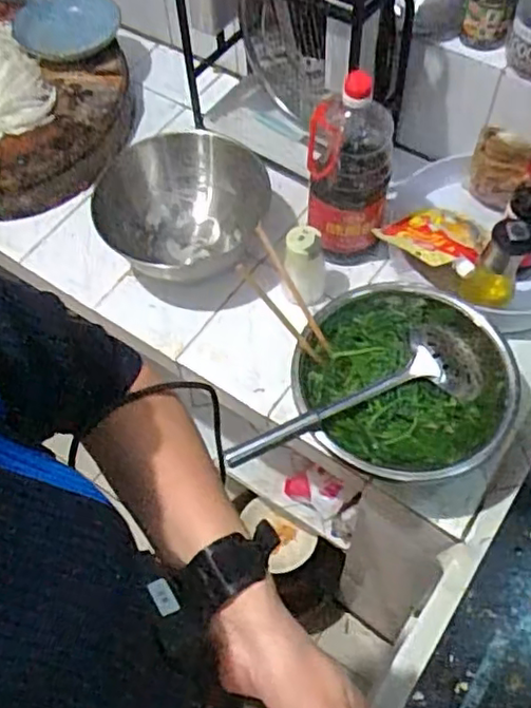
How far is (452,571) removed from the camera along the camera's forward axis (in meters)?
0.730

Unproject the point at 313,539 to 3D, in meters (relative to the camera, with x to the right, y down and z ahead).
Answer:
(0.082, 0.322, 1.169)

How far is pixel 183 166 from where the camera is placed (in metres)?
0.912

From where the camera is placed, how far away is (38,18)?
100.3cm

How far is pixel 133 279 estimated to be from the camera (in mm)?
896

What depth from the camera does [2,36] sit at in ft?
3.158

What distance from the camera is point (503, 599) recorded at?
61.6cm

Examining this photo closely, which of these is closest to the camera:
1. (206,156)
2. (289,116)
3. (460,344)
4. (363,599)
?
(460,344)

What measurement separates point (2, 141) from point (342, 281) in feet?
1.631

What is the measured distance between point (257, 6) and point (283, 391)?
510 mm

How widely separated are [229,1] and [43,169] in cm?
32.6

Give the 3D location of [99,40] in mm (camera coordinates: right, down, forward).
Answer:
(-245, -464, 996)

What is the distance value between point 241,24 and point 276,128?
5.90 inches

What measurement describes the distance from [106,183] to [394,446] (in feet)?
1.741

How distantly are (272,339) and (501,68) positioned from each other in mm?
458

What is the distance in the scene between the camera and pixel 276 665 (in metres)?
0.387

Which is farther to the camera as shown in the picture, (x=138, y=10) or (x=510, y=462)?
(x=138, y=10)

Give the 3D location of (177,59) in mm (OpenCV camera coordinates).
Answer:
(-141, -473, 1081)

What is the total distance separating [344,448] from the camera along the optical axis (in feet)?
2.323

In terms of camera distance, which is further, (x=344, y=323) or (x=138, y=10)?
(x=138, y=10)

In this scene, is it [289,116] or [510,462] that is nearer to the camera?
[510,462]

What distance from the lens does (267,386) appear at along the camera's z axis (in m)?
0.830

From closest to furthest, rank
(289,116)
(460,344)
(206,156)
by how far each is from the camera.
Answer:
(460,344), (206,156), (289,116)
